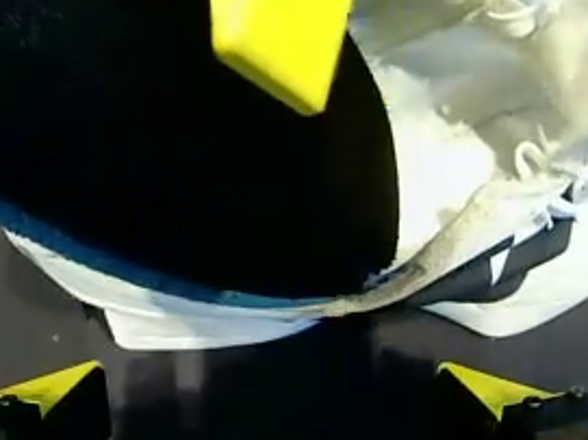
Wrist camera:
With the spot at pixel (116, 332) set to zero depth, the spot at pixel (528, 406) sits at -0.091 m.
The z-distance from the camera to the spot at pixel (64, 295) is 0.184 m.
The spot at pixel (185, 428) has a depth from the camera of 0.169 m.
